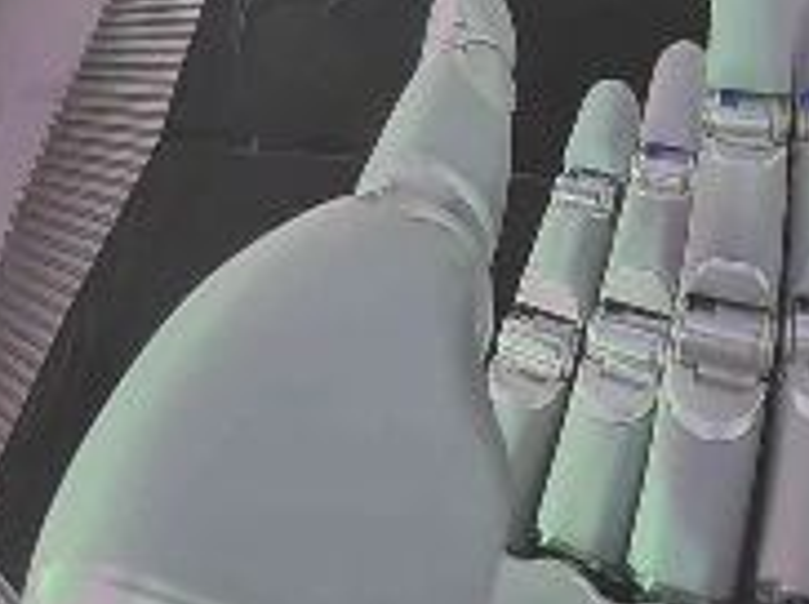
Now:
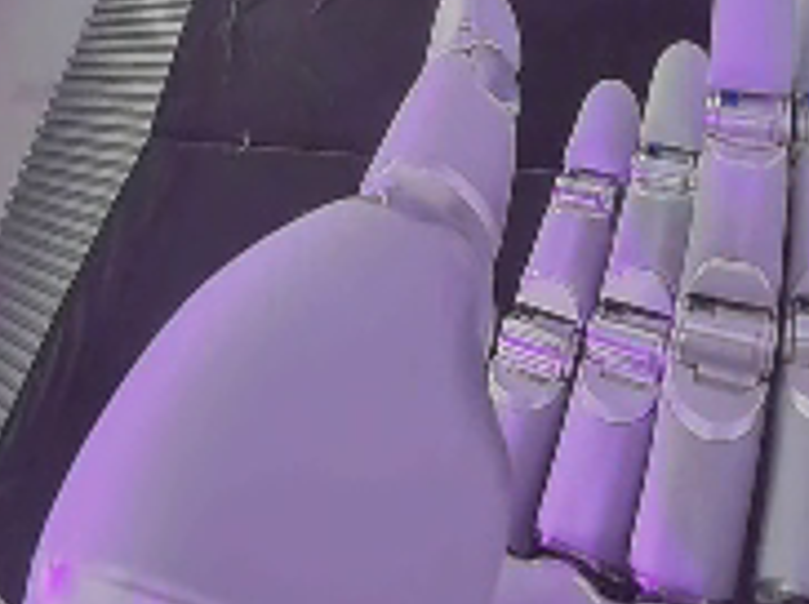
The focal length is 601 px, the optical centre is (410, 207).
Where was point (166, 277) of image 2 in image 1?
[178, 276]
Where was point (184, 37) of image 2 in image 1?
[194, 40]
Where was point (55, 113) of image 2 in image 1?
[66, 112]
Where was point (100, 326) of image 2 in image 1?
[112, 323]
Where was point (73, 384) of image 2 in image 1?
[85, 380]
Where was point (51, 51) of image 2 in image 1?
[61, 50]
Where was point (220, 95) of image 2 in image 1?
[230, 98]
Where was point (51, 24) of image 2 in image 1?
[61, 24]
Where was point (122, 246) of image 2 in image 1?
[134, 245]
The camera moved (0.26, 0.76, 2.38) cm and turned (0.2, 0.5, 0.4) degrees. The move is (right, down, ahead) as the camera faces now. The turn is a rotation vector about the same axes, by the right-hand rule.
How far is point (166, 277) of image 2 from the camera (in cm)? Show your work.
In image 1: (178, 276)
Lens distortion: too large to triangulate
Depth by eye ≈ 103.3 cm
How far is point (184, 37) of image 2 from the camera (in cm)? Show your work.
In image 1: (194, 40)
Lens distortion: too large to triangulate
Depth by eye ≈ 130.6 cm
